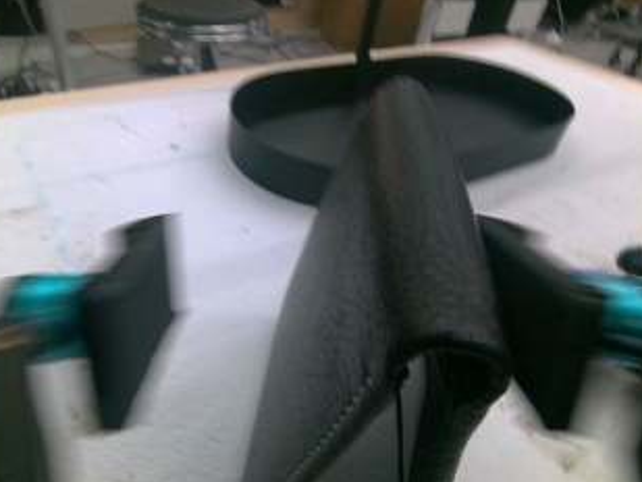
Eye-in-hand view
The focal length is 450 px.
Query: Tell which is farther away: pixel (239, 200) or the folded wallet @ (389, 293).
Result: The farther one is pixel (239, 200).
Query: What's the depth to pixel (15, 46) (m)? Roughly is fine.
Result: Estimated at 1.83 m.
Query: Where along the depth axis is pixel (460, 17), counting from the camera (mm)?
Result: Estimated at 2193 mm.
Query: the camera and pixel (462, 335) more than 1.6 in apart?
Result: yes
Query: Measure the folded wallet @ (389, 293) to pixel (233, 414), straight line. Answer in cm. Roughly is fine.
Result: I get 11 cm.
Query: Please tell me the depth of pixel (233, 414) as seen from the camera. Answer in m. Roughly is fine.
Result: Looks like 0.17 m.
